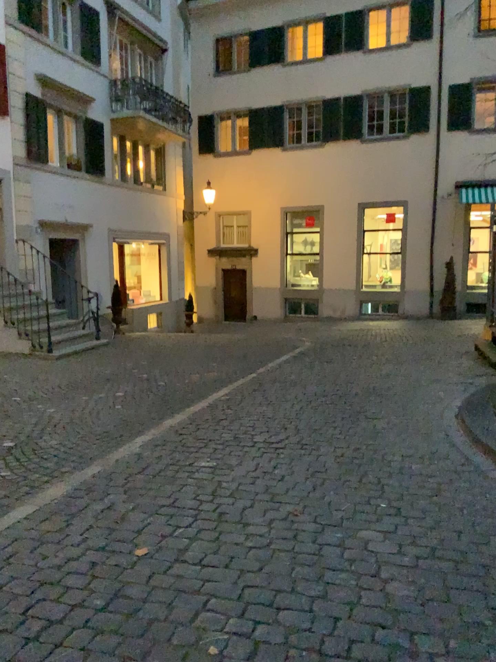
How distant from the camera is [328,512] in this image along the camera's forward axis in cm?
326

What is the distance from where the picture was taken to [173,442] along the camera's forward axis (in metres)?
4.75

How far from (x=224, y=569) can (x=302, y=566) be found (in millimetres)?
374

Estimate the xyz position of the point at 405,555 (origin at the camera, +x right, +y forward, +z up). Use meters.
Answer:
(0.79, 2.72, -1.16)

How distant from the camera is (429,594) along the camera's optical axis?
2398 millimetres

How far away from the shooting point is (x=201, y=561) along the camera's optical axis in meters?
2.70

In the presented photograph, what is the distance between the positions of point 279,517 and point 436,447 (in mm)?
1830

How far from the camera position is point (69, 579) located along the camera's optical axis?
8.34 feet

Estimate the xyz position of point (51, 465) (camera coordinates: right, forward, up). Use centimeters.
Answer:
(-148, 414, -107)

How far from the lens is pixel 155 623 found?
223 centimetres

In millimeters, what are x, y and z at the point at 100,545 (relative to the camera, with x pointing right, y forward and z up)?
(-766, 2865, -1162)

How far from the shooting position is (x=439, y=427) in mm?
4938

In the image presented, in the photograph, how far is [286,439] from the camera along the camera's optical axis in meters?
4.75

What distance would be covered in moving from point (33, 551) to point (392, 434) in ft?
10.1

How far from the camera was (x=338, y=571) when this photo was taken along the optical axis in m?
2.59
